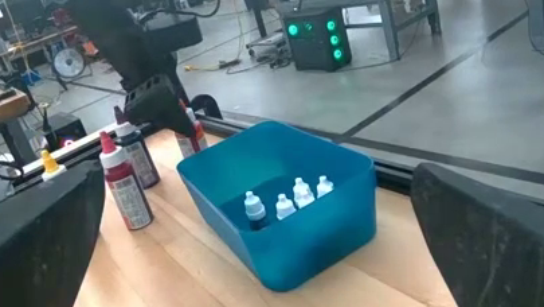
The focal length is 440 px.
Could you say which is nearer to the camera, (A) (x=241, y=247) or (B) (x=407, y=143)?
(A) (x=241, y=247)

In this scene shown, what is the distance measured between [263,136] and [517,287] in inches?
16.77

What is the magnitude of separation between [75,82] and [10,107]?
9.186 feet

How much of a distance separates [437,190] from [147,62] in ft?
1.365

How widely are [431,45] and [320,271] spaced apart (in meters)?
3.175

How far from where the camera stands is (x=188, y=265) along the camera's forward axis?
416 millimetres

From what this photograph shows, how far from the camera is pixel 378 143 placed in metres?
2.180

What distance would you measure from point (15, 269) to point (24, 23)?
4273 millimetres

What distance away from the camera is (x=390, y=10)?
3002 millimetres

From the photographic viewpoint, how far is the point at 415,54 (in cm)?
312.7

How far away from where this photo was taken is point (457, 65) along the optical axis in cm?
279.2

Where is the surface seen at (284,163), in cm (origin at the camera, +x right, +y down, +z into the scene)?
(1.2, 1.1, 49.8)

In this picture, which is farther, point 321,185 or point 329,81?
point 329,81

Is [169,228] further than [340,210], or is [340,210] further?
[169,228]

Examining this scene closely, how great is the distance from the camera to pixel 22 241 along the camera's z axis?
0.068 meters

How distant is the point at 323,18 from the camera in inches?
123.63

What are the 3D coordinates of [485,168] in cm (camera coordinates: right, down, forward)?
(81.6, 5.5, 179.9)

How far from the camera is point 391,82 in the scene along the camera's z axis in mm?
2768

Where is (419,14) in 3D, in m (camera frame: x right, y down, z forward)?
(1.068, -1.019, 3.266)

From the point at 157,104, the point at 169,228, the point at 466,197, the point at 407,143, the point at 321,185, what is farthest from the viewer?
the point at 407,143

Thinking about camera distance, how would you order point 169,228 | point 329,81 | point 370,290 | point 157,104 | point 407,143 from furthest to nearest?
point 329,81 > point 407,143 > point 169,228 > point 157,104 > point 370,290

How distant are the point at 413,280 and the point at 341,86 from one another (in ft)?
8.854

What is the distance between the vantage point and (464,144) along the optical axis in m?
1.973
